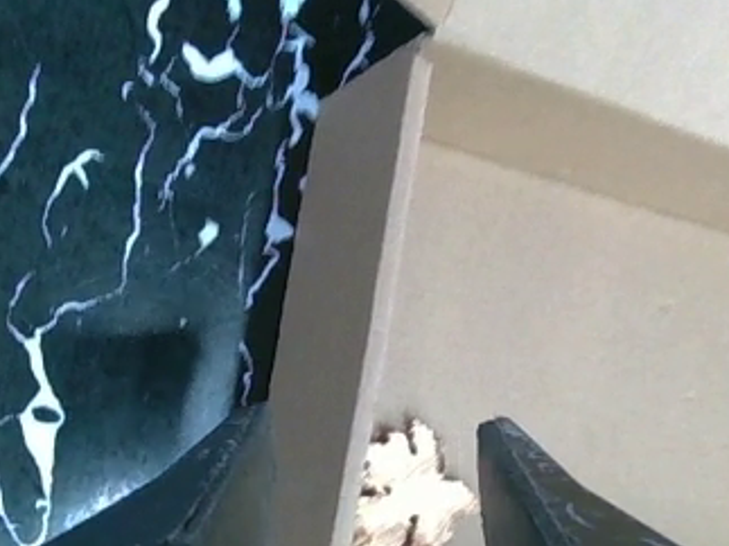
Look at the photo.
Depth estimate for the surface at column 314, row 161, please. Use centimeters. 26.0 centimetres
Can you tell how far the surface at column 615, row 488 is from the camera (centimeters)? 30.7 centimetres
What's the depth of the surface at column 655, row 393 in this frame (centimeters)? 31.6 centimetres
